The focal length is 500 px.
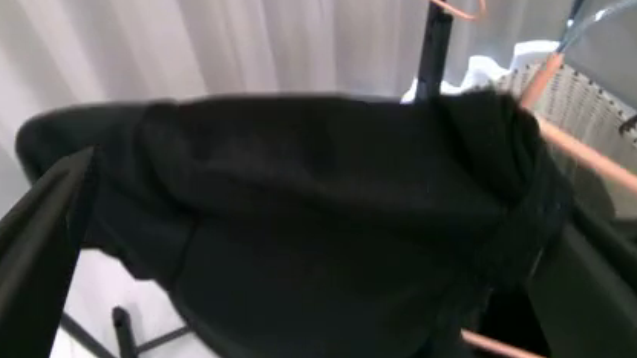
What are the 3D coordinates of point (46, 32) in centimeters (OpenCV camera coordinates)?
(-59.5, -32.2, 102.4)

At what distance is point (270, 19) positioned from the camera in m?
1.28

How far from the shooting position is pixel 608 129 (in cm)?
101.2

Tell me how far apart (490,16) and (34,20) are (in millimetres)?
1336

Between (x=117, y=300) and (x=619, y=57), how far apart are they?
1.63 metres

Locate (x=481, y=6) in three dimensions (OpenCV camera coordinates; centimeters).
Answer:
(48.6, -52.0, 157.7)

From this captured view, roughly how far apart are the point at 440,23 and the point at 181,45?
714mm

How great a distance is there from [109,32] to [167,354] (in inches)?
30.58

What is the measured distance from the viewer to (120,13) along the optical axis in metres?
1.08

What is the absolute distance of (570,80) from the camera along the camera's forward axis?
1090 millimetres

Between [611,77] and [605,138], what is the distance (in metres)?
0.77

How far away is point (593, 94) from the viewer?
1.04 meters

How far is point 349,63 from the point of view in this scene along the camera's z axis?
5.108ft

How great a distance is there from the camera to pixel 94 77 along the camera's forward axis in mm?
1154

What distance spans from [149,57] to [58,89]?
23.2 cm

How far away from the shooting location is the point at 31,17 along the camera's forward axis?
0.98 m

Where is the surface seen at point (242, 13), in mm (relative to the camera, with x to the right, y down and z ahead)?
(-188, -414, 1226)

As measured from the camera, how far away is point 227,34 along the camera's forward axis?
1.26 meters
